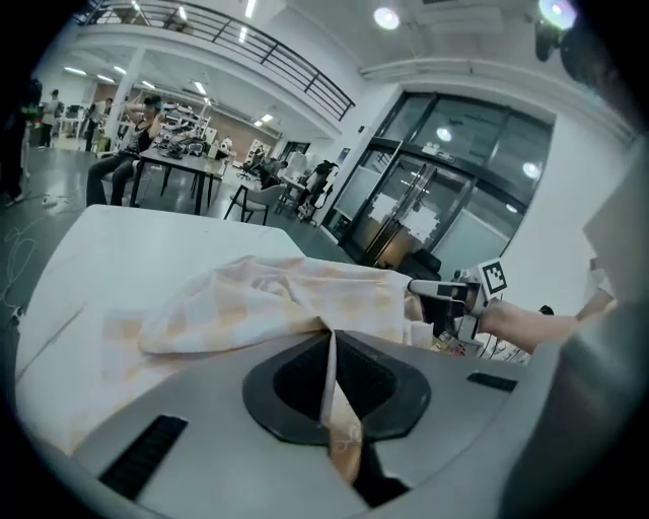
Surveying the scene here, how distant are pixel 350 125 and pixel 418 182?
2603 millimetres

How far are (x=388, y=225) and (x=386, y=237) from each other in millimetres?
239

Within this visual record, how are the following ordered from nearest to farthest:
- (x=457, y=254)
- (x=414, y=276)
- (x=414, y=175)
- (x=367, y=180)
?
(x=414, y=276)
(x=457, y=254)
(x=414, y=175)
(x=367, y=180)

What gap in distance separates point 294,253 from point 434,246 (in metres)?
2.451

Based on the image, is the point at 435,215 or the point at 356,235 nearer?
the point at 435,215

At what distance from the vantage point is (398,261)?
258.9cm

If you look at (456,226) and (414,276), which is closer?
(414,276)

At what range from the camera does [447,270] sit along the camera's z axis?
2.004 meters

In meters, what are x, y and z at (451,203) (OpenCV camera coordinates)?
(1.995, -0.871, 1.988)

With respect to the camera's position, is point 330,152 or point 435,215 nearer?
point 435,215

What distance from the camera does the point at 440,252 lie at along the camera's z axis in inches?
83.10

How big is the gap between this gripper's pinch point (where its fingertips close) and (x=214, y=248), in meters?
0.382

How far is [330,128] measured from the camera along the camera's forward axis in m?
3.418

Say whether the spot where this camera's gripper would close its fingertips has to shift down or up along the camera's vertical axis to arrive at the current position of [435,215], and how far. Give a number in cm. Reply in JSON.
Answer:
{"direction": "up", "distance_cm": 74.6}

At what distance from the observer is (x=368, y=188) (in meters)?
3.215

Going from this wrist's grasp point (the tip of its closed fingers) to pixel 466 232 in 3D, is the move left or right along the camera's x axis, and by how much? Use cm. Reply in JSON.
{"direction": "right", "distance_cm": 210.8}

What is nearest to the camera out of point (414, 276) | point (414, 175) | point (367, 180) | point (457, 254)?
point (414, 276)

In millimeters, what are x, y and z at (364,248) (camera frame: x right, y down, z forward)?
(769, -176, 3118)

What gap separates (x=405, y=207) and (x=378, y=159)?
59.02 inches

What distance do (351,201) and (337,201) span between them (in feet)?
1.537

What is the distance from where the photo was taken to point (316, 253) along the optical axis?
8.580ft

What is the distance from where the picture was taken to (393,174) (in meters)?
2.765

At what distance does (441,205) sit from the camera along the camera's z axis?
2.106 m

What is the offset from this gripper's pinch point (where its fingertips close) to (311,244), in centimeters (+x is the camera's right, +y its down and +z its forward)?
(-29.7, -28.6, 270.0)

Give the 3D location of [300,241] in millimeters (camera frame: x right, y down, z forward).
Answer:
(-474, -276, 2672)

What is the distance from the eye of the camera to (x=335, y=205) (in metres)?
3.886

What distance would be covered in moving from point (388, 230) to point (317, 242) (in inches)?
55.24
